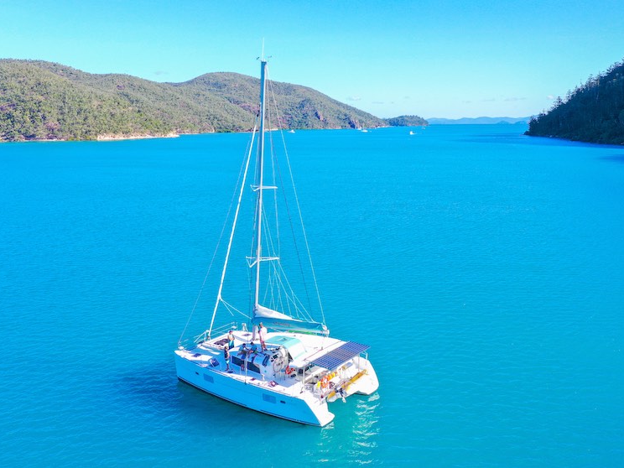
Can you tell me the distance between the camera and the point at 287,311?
39.7 metres

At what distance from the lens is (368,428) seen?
82.7 feet

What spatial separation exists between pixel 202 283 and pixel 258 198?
63.0 feet

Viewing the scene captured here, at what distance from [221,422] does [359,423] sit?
6.55 m

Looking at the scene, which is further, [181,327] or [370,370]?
[181,327]

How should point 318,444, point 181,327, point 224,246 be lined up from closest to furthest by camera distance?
1. point 318,444
2. point 181,327
3. point 224,246

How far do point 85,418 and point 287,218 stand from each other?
4925 centimetres

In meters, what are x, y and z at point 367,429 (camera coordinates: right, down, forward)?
(2.59, 9.06, 25.14)

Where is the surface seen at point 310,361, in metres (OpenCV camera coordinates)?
(-0.05, 6.16, 26.21)

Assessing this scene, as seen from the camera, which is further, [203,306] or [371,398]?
[203,306]

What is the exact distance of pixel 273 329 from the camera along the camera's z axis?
106ft

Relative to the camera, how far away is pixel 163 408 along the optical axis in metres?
27.3

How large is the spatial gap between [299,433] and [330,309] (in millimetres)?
15247

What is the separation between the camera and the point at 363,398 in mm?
27560

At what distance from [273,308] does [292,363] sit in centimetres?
1405

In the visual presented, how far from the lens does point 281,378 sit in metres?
26.2

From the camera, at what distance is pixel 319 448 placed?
2373 cm

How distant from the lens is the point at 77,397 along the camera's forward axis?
28922 millimetres

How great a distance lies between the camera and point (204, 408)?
27291 millimetres

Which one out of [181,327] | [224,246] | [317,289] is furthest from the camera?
[224,246]

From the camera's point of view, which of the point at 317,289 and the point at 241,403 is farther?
the point at 317,289

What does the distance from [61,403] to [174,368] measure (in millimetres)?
5775

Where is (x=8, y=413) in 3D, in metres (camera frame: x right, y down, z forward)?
(-14.87, 8.85, 27.72)
